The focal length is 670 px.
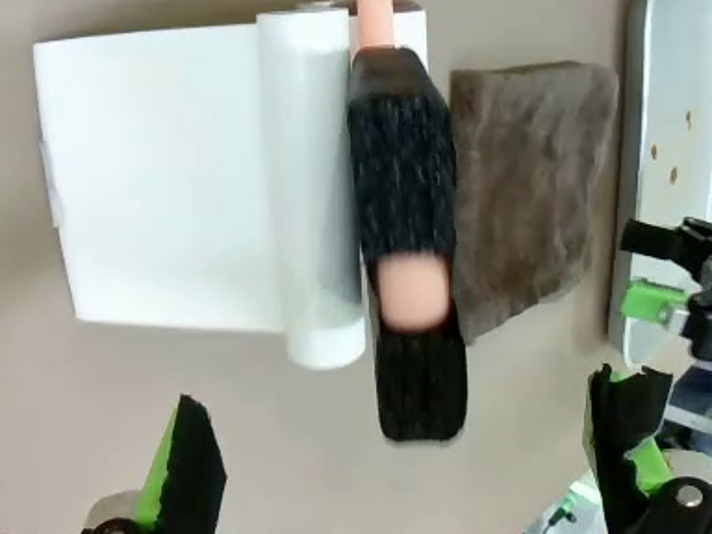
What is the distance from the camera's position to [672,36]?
55.1 cm

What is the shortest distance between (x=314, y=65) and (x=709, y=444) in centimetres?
237.1

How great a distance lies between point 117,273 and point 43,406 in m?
0.066

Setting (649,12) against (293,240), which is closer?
(293,240)

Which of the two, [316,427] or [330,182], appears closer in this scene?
[330,182]

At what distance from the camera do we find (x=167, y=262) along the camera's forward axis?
8.84 inches

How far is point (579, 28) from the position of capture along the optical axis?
1.426 ft

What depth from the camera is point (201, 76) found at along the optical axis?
0.647 ft

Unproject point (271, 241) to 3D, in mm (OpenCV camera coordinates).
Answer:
(-27, -8, 211)

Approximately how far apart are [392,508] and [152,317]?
25.5cm

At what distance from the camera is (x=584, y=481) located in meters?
0.873

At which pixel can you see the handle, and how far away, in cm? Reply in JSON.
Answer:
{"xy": [414, 293], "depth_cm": 13.8}

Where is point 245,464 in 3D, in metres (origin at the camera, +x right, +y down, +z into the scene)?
(-0.056, 0.099, 0.324)

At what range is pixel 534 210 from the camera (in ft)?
1.401

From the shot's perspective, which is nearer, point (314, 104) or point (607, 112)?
point (314, 104)

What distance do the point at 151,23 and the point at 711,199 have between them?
2.314 ft

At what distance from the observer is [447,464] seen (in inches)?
17.98

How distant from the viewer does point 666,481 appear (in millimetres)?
98
